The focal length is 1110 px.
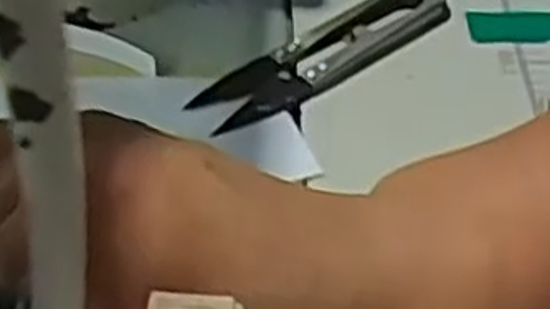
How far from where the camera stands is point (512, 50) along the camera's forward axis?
0.37m

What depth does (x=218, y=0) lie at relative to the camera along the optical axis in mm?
393

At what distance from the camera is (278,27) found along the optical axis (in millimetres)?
381

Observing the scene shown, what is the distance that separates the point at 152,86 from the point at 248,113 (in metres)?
0.03

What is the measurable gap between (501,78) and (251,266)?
21.4 cm

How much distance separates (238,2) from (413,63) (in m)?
0.07

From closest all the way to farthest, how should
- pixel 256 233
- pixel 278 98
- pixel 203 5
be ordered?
pixel 256 233
pixel 278 98
pixel 203 5

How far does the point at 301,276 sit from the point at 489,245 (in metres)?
0.05

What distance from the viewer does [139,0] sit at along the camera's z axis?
0.38m

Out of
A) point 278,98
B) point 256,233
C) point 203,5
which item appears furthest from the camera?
point 203,5

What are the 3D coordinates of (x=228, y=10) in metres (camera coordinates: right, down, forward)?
(-0.016, -0.050, 0.390)

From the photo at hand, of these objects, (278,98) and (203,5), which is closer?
(278,98)

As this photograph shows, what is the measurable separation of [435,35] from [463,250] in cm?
18.3

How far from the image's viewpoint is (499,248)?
0.21 metres

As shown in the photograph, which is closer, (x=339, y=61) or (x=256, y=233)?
(x=256, y=233)

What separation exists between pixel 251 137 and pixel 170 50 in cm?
5.0

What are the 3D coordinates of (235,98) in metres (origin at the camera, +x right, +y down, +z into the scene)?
(-0.012, -0.018, 0.353)

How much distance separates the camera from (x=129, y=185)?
6.68 inches

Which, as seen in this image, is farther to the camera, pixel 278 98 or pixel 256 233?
pixel 278 98

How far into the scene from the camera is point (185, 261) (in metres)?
0.17

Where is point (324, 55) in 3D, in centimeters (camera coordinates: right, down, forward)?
(1.6, -3.2, 36.5)

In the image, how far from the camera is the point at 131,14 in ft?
1.24

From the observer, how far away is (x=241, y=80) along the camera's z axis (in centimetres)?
35.8
